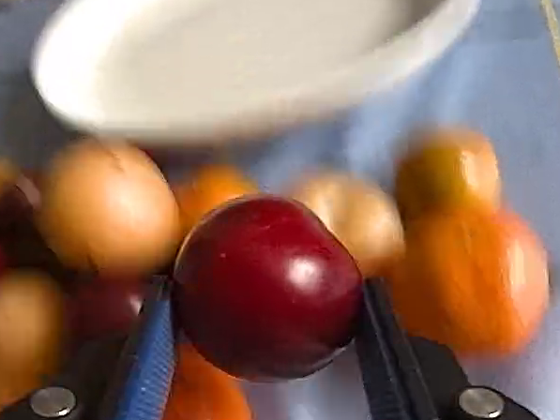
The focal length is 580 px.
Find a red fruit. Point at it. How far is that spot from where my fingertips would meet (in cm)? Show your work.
Where the fingertips would meet: pixel (268, 310), depth ≈ 12.9 cm
Red fruit: pixel (264, 285), depth ≈ 10.7 cm
Ahead = object depth - fingertip depth = 10.7 - 12.9 = -2.2 cm
Right of the fingertips ≈ -0.1 cm
Down from the fingertips ≈ -1.1 cm
Straight-line distance = √(ahead² + right² + down²) = √((-2.2)² + (-0.1)² + (-1.1)²) = 2.5 cm
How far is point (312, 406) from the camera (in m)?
0.169
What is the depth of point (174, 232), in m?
0.193
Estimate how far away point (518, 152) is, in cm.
22.3
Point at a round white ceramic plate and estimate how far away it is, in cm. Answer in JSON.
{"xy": [254, 22], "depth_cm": 34.6}
